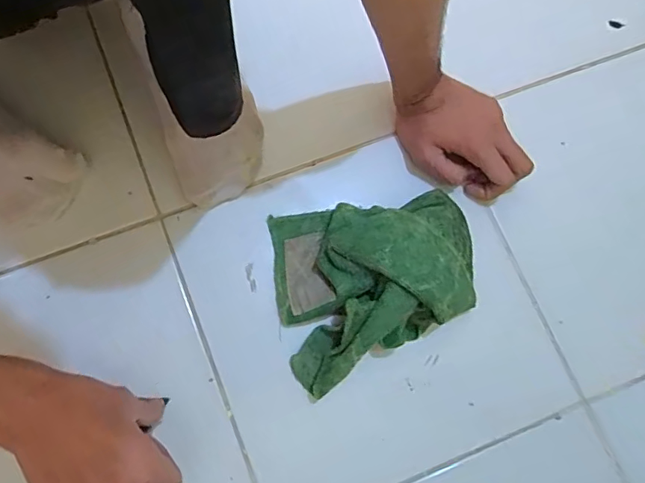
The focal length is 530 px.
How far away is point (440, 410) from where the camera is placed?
0.477 metres

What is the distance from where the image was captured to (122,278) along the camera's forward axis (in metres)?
0.472

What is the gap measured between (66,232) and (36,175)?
60 millimetres

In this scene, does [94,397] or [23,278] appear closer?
[94,397]

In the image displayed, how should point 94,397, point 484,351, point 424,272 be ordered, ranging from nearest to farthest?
point 94,397
point 424,272
point 484,351

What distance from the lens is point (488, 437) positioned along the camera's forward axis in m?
0.476

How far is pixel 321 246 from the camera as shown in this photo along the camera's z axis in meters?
0.483

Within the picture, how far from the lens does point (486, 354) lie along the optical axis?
1.616ft

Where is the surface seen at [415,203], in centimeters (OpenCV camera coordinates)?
(8.3, -3.5, 48.6)

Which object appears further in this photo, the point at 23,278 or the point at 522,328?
the point at 522,328

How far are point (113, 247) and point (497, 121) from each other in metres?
0.379

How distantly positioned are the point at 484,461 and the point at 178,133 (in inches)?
15.84

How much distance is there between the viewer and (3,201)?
439mm

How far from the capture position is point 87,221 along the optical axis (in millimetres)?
480

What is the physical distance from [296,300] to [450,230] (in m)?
0.150

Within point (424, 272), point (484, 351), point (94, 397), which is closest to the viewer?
point (94, 397)

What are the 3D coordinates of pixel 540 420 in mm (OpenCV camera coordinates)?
(191, 158, 484)

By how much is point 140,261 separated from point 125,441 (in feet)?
0.604

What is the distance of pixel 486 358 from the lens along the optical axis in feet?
1.612

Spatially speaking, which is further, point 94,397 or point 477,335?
point 477,335

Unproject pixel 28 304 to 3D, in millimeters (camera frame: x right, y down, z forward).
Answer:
(-264, 57, 451)

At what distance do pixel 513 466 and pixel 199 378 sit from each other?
0.928 ft

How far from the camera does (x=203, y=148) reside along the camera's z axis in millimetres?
484
